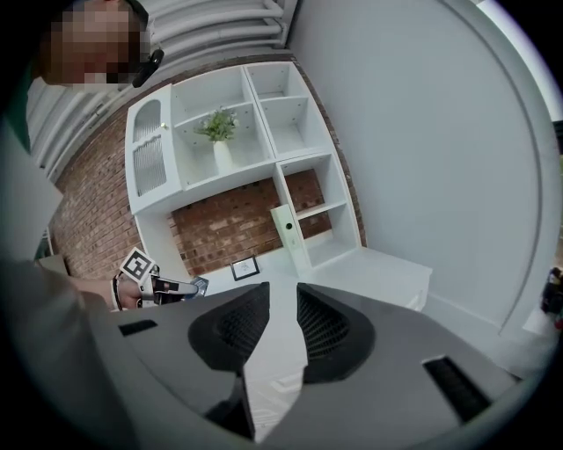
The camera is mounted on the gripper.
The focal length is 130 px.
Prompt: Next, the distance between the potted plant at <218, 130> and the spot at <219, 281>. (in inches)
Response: 32.6 in

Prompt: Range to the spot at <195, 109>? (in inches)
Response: 25.2 in

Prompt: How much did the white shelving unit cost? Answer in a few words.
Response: Can't tell from the photo.

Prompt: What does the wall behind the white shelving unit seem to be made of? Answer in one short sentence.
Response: It seems to be made of brick.

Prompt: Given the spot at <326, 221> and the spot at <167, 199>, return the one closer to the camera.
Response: The spot at <167, 199>

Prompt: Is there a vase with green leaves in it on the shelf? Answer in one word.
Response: Yes

